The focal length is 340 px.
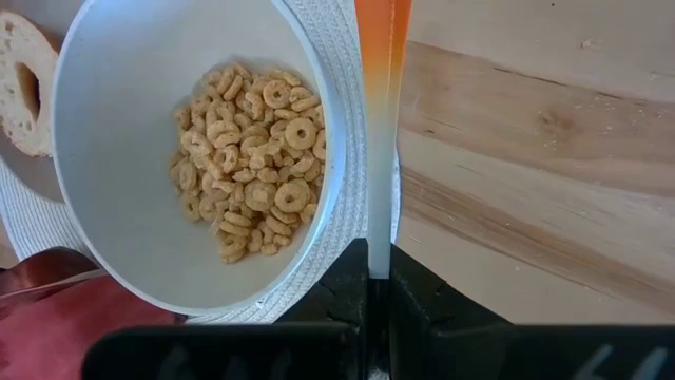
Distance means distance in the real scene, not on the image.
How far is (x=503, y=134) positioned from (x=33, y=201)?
368mm

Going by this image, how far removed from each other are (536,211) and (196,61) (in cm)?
19.5

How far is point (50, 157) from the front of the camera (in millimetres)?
267

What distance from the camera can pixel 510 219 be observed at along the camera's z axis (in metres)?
0.168

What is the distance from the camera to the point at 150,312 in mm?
219

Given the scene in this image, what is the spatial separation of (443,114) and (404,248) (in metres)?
0.074

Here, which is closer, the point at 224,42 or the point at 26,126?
the point at 224,42

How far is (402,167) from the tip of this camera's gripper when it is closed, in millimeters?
84

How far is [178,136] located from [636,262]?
0.813 feet

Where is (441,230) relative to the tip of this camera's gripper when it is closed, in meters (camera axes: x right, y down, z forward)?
(0.043, 0.001, 0.071)

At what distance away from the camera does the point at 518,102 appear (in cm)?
16.1

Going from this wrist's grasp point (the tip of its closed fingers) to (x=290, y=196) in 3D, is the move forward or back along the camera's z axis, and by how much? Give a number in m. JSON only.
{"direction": "forward", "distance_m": 0.066}

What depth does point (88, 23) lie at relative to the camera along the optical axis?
0.501 ft

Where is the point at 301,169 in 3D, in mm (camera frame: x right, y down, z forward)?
(-20, -12, 172)

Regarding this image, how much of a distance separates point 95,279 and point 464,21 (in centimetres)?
25.3

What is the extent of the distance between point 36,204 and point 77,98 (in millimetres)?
188

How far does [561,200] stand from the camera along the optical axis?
0.524 ft

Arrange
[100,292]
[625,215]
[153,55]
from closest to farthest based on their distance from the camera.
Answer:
[625,215] → [153,55] → [100,292]

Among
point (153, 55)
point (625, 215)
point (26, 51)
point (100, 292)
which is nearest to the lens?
point (625, 215)

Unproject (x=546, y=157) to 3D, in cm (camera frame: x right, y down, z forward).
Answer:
(9.7, -1.7, 16.0)

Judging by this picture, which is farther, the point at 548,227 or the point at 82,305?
the point at 82,305

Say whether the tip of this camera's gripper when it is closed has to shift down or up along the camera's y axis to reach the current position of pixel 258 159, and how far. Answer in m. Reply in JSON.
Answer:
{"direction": "up", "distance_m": 0.036}

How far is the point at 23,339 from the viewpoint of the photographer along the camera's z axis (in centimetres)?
15.7

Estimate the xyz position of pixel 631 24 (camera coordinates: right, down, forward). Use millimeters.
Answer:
(123, -71, 143)

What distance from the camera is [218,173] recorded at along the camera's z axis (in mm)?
175

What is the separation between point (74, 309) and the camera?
0.182 m

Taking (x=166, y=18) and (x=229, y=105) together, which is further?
(x=229, y=105)
